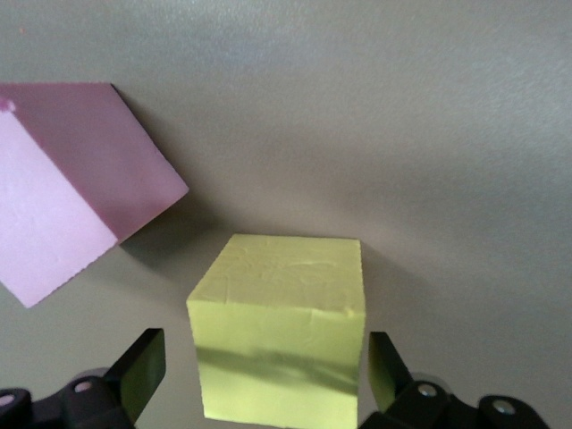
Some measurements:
**Question:** Which one, the pink block at (86, 178) or the yellow block at (277, 307), is not the rightmost of the two?
**Answer:** the pink block

**Question:** If the pink block at (86, 178) were turned to face away from the yellow block at (277, 307), which way would it face in the image, left or right?
**Answer:** left

